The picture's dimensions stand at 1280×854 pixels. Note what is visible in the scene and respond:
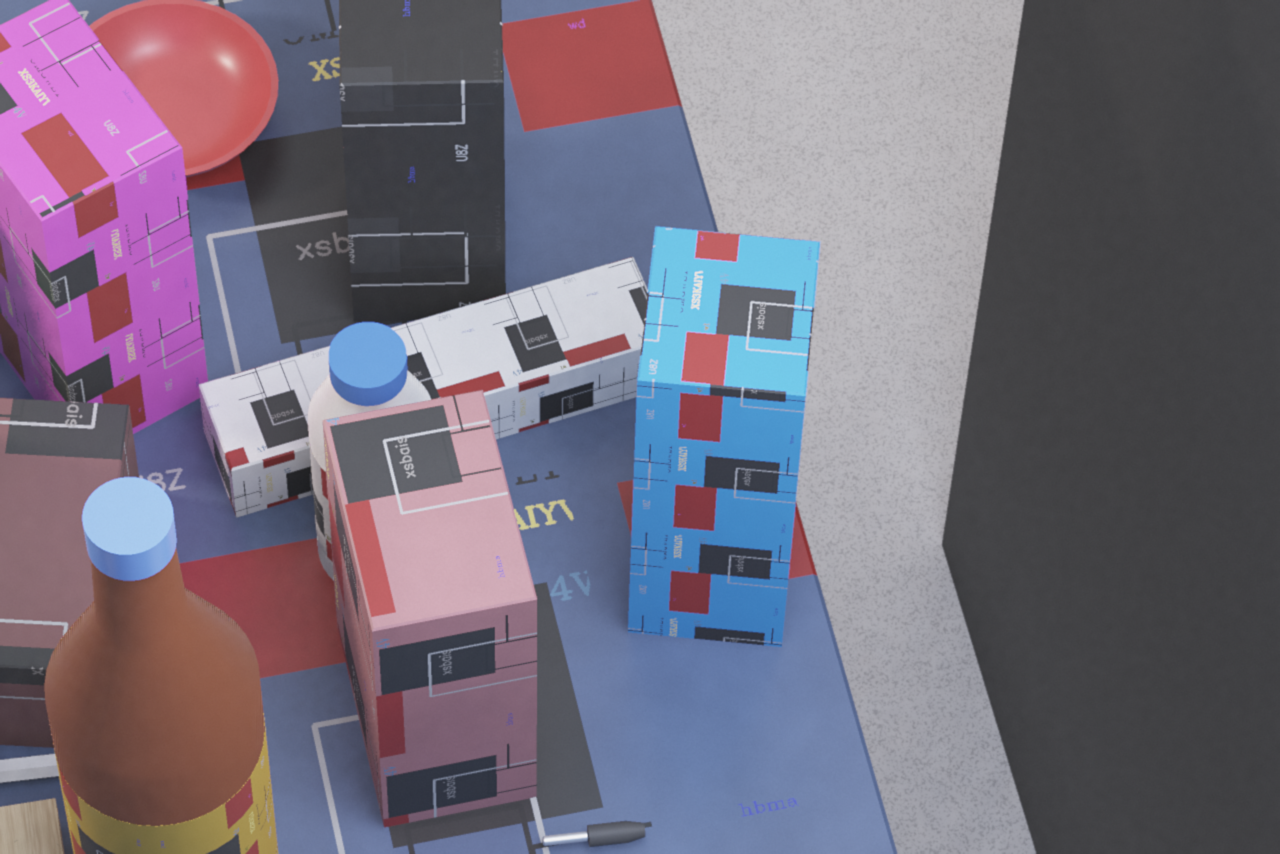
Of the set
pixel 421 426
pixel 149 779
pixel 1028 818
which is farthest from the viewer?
pixel 1028 818

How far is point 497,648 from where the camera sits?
167.5 centimetres

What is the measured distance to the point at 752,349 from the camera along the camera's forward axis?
1672mm

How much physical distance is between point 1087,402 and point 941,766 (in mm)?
410

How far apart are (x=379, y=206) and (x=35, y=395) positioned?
169 millimetres

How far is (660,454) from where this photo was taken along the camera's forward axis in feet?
5.600

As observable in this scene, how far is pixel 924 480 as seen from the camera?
8.918 feet

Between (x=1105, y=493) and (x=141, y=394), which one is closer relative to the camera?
(x=141, y=394)

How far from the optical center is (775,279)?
168.9cm

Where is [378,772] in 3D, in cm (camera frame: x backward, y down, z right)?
(-174.7, 13.4, -10.1)

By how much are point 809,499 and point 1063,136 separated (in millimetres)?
538

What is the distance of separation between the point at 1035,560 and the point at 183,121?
0.678 m

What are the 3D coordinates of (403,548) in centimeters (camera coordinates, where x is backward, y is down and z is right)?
(-166.1, 4.5, -8.7)

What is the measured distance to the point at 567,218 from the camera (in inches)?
76.09

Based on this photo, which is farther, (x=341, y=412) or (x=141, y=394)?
(x=141, y=394)

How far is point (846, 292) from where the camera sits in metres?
2.790

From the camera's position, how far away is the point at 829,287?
9.158 ft
